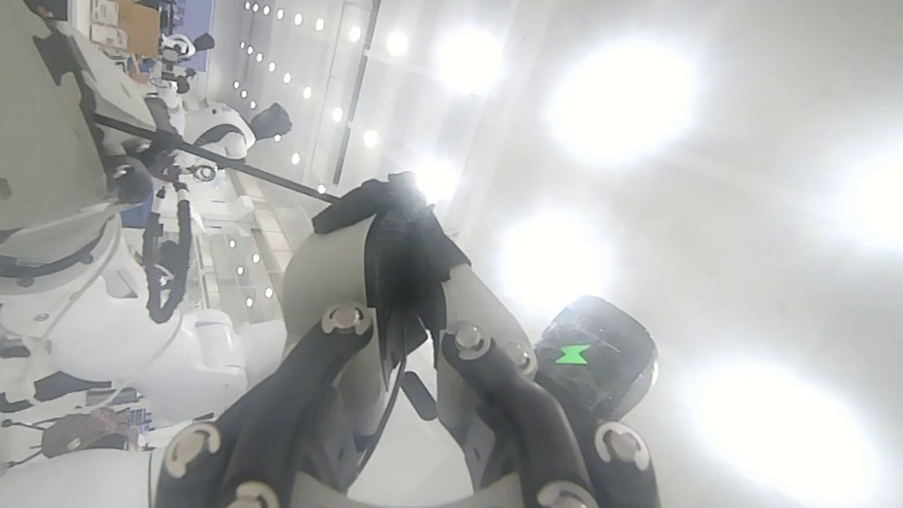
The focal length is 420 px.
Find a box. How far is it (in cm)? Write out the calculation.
Location: (125, 26)
Endpoints: (118, 50), (131, 0)
Size in pixels = sqrt((131 - 118)^2 + (50 - 0)^2) = 52 px
True size ≈ 23.0 cm
Distance from the camera = focal length * true size / size in pixels = 420 * 23.0 / 52 = 185.8 cm
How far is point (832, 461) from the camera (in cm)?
289.1
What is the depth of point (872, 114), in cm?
260.3
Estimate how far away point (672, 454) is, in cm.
355.9
